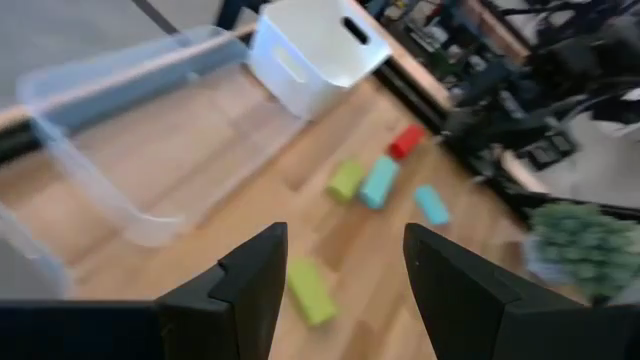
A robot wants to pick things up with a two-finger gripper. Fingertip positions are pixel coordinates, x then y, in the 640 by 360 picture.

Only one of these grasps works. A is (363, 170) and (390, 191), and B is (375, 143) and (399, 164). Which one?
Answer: A

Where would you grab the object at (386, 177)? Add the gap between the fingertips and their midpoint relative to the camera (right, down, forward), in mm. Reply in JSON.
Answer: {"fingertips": [[363, 168], [390, 192]], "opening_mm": 51, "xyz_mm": [76, -3, 449]}

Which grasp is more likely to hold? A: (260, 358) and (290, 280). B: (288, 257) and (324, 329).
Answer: B

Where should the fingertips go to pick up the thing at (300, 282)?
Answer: [[285, 304], [324, 280]]

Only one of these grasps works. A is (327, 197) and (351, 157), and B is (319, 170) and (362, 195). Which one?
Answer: A

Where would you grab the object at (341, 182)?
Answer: [[332, 202], [346, 154]]

